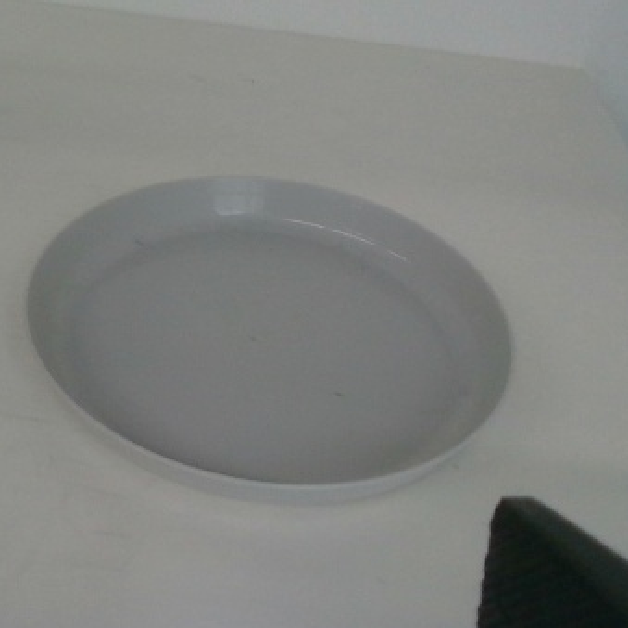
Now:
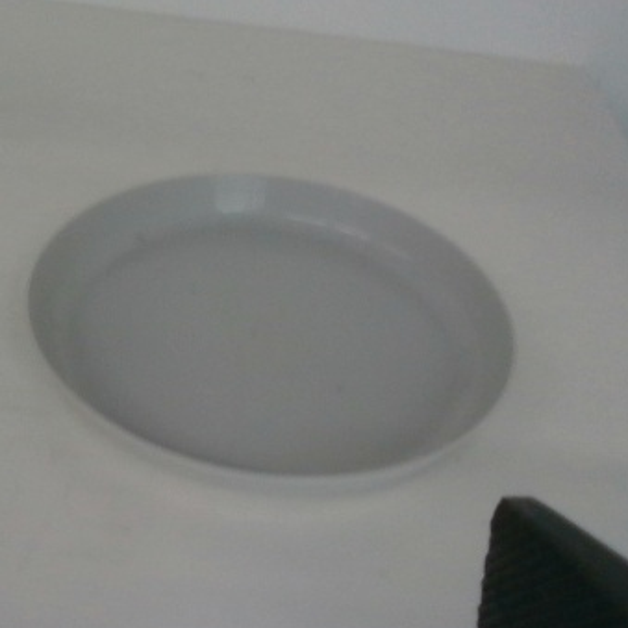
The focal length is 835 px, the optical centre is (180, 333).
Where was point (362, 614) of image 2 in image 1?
[361, 619]
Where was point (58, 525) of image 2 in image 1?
[56, 530]
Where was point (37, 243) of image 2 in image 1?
[36, 246]
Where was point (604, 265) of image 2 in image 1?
[603, 269]
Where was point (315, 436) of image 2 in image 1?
[314, 440]
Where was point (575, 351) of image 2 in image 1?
[574, 355]
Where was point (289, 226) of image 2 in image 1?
[288, 230]
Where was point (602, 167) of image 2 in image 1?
[601, 170]
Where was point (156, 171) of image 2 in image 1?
[155, 174]
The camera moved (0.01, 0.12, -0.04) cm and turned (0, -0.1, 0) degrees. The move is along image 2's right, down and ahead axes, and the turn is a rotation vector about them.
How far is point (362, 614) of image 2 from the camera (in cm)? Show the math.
In image 1: (361, 619)
Lens distortion: small
Without the rotation = (361, 619) rotated by (0, 0.1, 0) degrees = (363, 619)
Parallax in y = 619 − 614 = 5 px, too small to triangulate
Depth by eye ≈ 23.6 cm
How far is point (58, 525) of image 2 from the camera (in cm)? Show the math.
In image 1: (56, 530)
Lens distortion: small
Without the rotation = (56, 530) rotated by (0, 0.1, 0) degrees = (57, 530)
Parallax in y = 530 − 525 = 5 px, too small to triangulate
Depth by eye ≈ 25.3 cm
